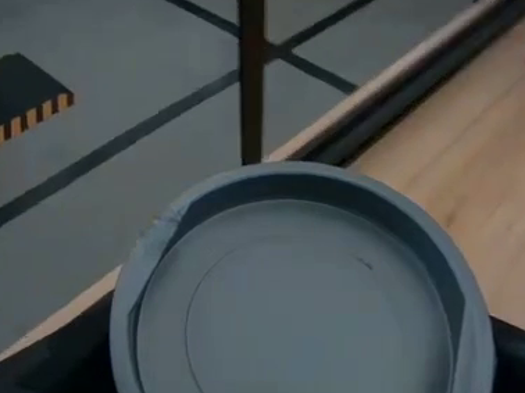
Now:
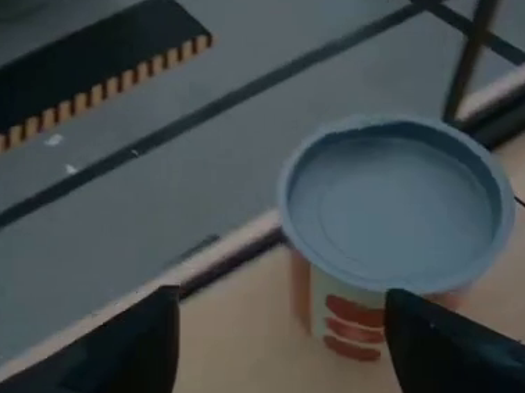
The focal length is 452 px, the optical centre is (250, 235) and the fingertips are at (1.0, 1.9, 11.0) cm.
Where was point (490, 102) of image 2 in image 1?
[323, 130]
